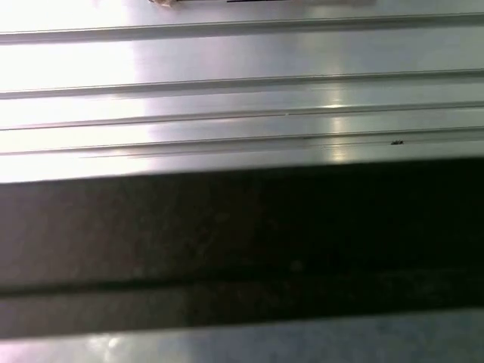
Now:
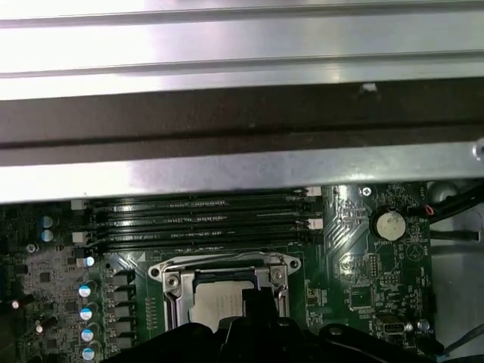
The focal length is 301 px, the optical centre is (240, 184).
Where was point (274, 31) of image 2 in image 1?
[278, 47]
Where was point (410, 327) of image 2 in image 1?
out of view
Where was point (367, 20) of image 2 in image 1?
[379, 36]
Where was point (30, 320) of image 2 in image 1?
out of view
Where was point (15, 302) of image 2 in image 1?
out of view
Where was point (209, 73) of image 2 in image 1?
[208, 92]
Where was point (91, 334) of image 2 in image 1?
out of view
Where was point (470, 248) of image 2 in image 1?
out of view
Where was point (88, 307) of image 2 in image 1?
out of view
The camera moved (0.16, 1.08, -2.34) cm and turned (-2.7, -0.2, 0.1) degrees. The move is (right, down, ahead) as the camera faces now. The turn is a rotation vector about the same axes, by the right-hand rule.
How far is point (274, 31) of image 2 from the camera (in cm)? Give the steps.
Same point in image 1: (278, 47)
Lens distortion: small
With the camera's turn undone = (278, 47) rotated by (2.7, 0.2, -0.1) degrees = (280, 29)
Shift in x = 280 − 274 = 6 px, too small to triangulate
Depth by eye ≈ 23.0 cm
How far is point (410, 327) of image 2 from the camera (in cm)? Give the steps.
Same point in image 1: out of view, so can't triangulate
Depth by eye ≈ 19.3 cm
